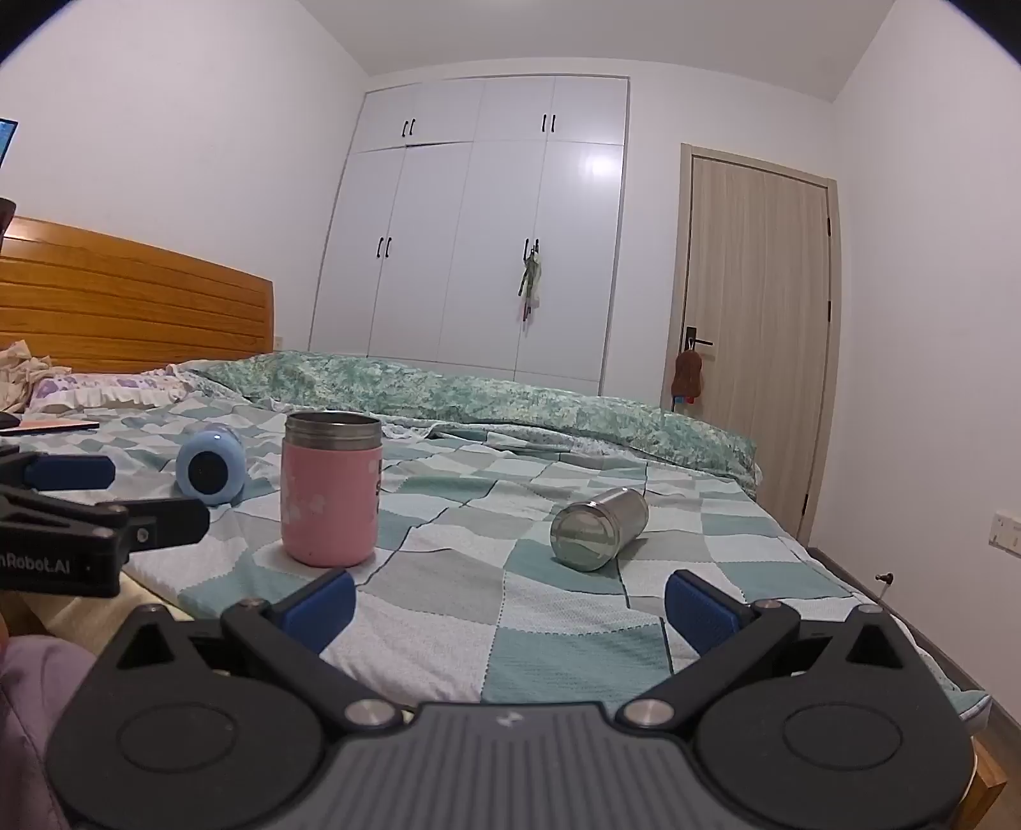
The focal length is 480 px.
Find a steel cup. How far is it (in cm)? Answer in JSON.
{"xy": [598, 528], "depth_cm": 41.1}
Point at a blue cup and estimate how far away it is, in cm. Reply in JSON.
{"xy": [211, 468], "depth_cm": 42.0}
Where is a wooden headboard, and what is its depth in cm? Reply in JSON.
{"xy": [128, 301], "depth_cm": 129.1}
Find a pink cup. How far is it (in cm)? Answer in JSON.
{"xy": [332, 489], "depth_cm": 32.9}
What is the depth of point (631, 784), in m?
0.043
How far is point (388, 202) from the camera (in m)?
2.461
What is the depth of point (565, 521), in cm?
42.2
